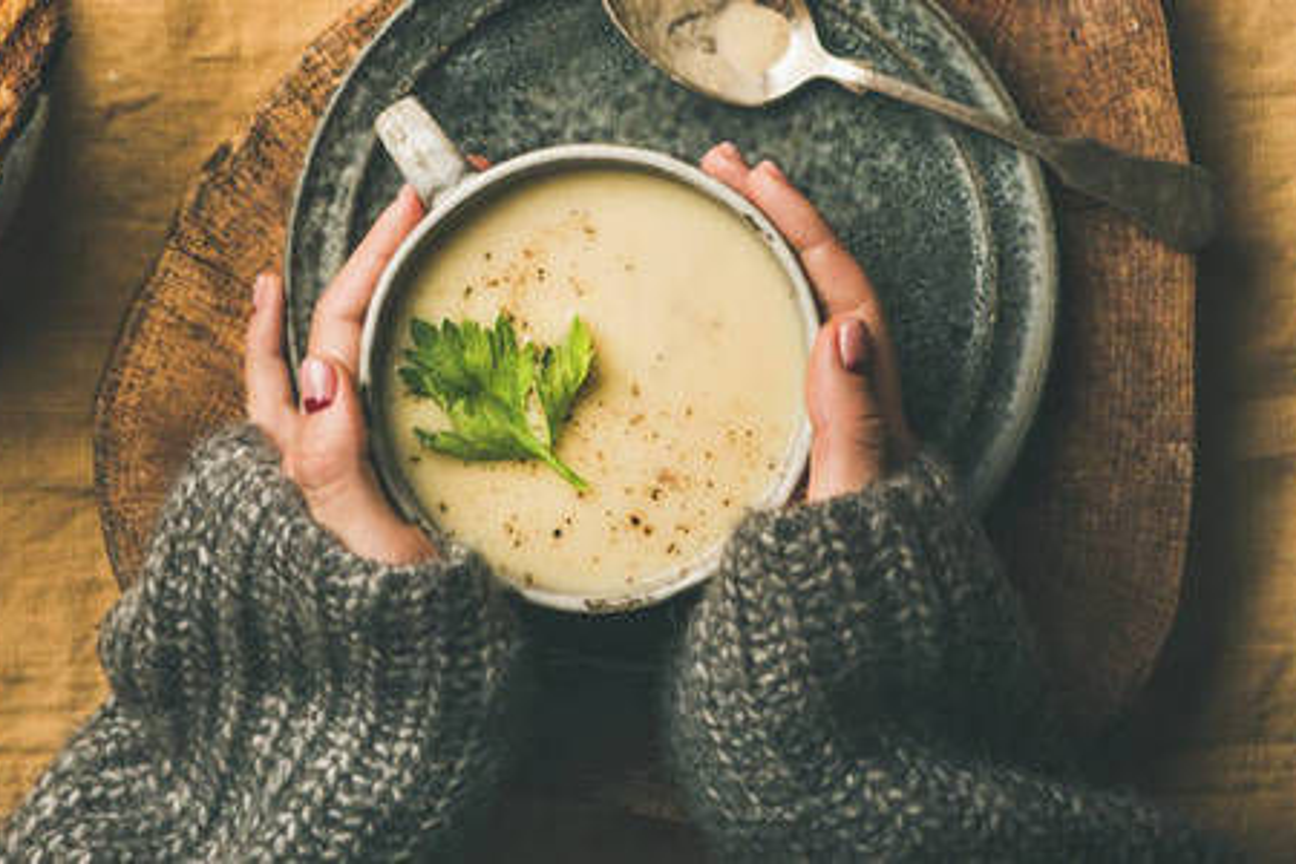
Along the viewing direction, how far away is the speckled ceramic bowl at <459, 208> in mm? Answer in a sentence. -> The camera is 417 millimeters from the speckled ceramic bowl at <459, 208>.
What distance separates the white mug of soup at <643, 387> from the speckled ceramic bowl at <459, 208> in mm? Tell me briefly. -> Just about 61 millimeters.
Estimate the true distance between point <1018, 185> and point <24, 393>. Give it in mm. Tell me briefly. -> Straight line: 284 millimeters.
